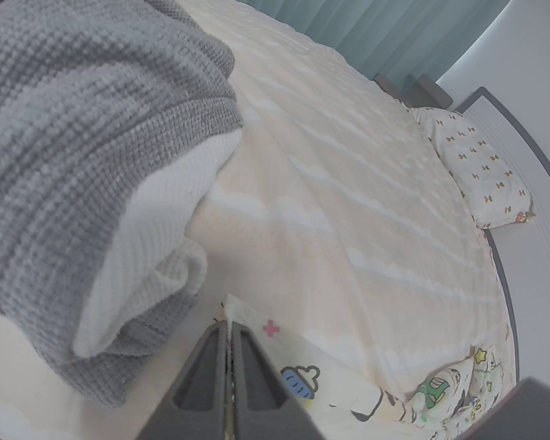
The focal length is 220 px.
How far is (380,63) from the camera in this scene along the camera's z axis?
1154 mm

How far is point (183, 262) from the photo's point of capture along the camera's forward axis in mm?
80

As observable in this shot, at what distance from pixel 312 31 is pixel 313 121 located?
1.156 m

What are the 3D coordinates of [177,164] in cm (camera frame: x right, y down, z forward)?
(-4.0, -2.3, 8.3)

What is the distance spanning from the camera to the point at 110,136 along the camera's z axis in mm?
48

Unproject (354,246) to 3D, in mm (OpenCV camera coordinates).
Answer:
(66, 22, 178)

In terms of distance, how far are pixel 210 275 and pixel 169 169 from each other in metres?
0.058

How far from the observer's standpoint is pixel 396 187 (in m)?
0.301

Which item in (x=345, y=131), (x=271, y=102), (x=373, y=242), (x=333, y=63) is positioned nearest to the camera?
(x=373, y=242)

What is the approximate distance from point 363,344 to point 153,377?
0.126 meters

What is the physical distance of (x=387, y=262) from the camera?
19.5 centimetres

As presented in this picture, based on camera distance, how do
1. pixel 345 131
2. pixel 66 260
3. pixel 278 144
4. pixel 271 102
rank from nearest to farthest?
pixel 66 260, pixel 278 144, pixel 271 102, pixel 345 131

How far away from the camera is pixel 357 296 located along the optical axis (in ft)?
0.481

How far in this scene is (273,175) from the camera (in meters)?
0.157

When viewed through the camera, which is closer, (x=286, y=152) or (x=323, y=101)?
(x=286, y=152)

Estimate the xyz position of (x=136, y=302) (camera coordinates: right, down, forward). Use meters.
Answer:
(-0.043, 0.027, 0.058)

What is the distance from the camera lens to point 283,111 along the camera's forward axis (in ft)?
0.769

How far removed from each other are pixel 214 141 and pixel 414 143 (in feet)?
2.273

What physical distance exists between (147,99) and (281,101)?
221 millimetres

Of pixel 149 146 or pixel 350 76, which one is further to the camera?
pixel 350 76

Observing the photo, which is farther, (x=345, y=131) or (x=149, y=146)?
(x=345, y=131)

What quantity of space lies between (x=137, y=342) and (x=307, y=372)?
0.077 meters

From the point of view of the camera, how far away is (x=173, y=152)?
0.079 metres
